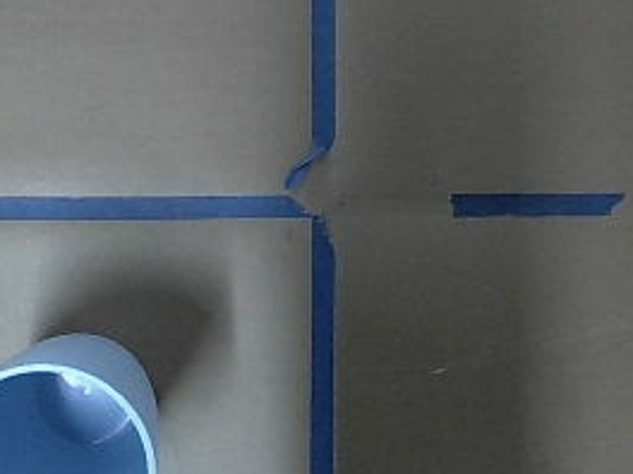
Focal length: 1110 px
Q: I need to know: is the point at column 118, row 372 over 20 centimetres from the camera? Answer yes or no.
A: yes
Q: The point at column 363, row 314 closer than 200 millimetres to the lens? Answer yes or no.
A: no
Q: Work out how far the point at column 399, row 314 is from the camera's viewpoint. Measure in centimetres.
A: About 49.2 centimetres.
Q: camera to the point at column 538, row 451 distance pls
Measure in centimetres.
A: The depth is 50.5 centimetres.
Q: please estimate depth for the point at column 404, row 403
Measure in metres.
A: It's about 0.498 metres away.
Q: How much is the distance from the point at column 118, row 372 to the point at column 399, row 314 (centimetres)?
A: My estimate is 13.4 centimetres.
